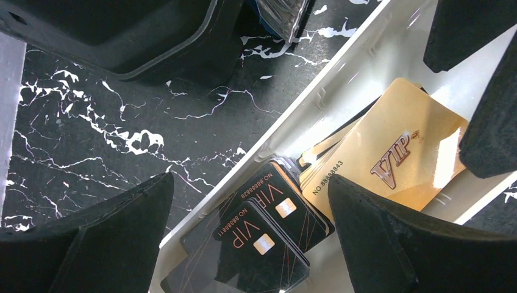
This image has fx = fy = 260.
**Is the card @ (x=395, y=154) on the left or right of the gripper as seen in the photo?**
right

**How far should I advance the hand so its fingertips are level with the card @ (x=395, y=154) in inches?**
0.3

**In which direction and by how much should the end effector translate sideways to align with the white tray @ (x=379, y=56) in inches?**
3.9 right

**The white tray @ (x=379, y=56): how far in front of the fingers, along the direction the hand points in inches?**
3.9

